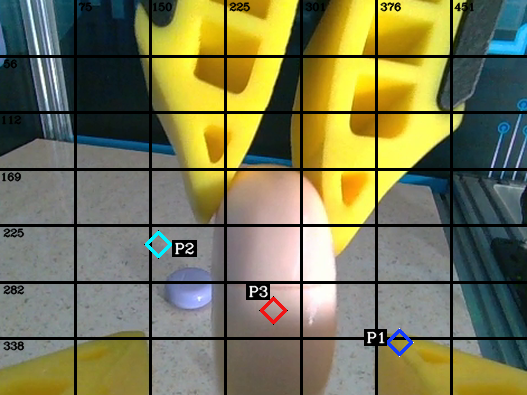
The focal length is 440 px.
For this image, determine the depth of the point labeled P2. It's about 50.7 centimetres away.
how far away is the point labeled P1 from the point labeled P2 About 45.1 centimetres.
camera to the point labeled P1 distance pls About 8.2 centimetres.
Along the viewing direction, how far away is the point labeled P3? 7.2 centimetres or so.
